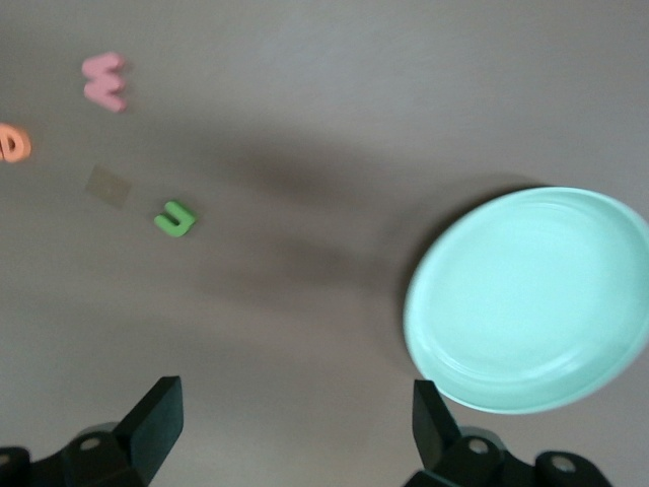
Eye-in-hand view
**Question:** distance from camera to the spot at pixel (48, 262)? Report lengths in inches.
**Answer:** 12.4 in

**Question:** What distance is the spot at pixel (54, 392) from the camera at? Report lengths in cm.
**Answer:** 35.5 cm

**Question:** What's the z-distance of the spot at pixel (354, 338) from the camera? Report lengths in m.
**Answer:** 0.340 m

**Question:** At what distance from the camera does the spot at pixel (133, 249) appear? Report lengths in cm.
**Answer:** 31.3 cm

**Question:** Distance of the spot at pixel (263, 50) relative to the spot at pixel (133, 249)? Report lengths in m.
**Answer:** 0.182 m

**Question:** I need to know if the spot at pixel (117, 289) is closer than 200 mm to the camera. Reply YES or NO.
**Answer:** NO

